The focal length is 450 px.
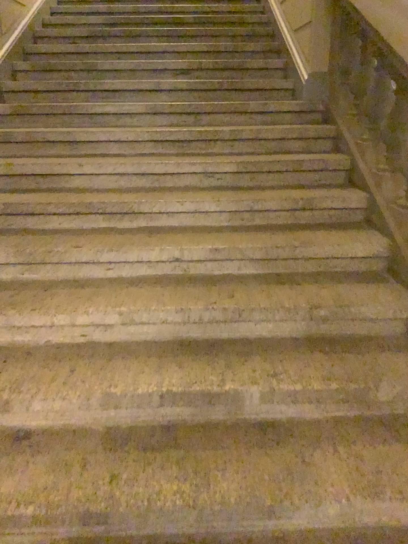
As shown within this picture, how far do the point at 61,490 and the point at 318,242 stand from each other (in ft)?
4.89

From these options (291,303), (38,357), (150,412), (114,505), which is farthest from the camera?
(291,303)

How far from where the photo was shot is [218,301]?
1901 millimetres

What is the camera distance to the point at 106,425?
1.60m

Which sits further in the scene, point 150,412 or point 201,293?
point 201,293

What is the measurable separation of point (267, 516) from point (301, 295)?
884mm

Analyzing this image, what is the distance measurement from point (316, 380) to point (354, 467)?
12.1 inches

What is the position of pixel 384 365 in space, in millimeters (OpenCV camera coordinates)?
(691, 379, 1716)

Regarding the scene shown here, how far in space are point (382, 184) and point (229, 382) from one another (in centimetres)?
141

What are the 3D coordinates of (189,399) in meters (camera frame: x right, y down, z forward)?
(-0.05, 0.47, 1.59)

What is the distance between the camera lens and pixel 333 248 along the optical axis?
2.12 m

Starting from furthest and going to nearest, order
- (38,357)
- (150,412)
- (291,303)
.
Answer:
(291,303)
(38,357)
(150,412)

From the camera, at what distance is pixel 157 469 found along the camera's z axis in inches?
56.5

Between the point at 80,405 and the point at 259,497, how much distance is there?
67cm

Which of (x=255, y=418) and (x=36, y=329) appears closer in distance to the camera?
(x=255, y=418)

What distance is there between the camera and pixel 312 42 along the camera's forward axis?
3.13 m

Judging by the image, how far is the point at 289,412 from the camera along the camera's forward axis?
1.62 metres

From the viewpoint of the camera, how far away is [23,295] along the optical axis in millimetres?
1962

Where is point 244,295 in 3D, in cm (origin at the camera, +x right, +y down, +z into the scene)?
(18, 13, 193)

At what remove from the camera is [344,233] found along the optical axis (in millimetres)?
2184

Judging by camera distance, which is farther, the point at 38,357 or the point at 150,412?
the point at 38,357

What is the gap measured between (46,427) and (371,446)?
3.71 ft

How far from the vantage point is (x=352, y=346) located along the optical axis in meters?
1.84
